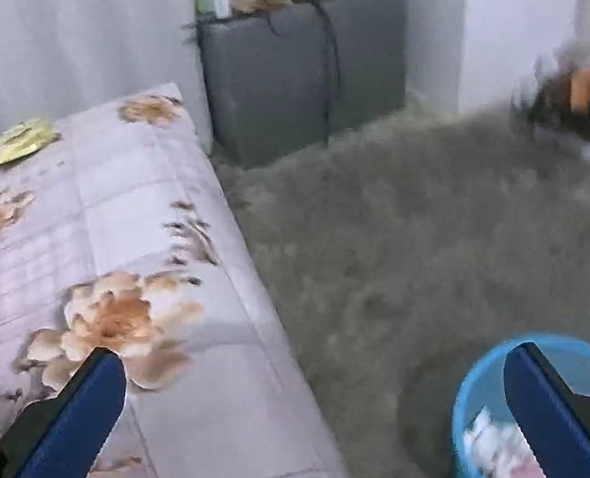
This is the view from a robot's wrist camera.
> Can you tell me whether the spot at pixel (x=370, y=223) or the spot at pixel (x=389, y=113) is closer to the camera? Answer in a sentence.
Checking the spot at pixel (x=370, y=223) against the spot at pixel (x=389, y=113), the one with less depth is the spot at pixel (x=370, y=223).
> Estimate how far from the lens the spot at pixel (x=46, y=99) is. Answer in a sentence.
The spot at pixel (x=46, y=99) appears at a camera distance of 1032 mm.
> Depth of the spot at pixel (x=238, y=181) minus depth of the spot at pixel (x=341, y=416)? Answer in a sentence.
The extra depth of the spot at pixel (x=238, y=181) over the spot at pixel (x=341, y=416) is 480 mm.
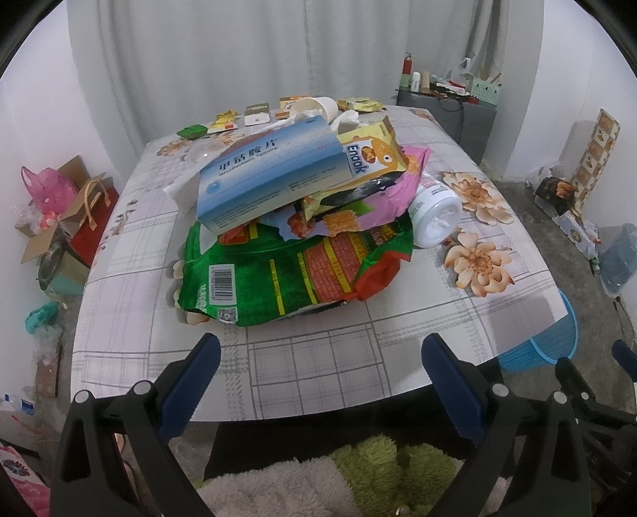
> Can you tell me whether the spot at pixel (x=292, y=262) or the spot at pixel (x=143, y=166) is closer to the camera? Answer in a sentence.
Checking the spot at pixel (x=292, y=262) against the spot at pixel (x=143, y=166), the one with less depth is the spot at pixel (x=292, y=262).
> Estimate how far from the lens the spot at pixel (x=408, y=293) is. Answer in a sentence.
The spot at pixel (x=408, y=293) appears at a camera distance of 203 mm.
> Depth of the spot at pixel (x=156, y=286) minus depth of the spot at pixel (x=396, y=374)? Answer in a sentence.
The extra depth of the spot at pixel (x=156, y=286) over the spot at pixel (x=396, y=374) is 56 mm.
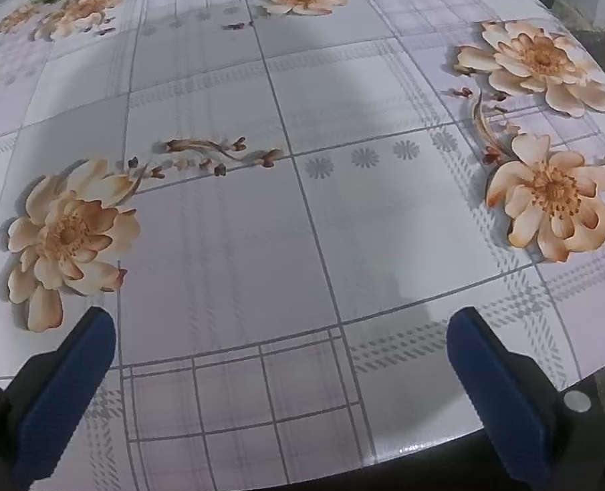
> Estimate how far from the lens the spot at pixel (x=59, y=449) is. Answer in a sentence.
The spot at pixel (x=59, y=449) appears at a camera distance of 71 mm.
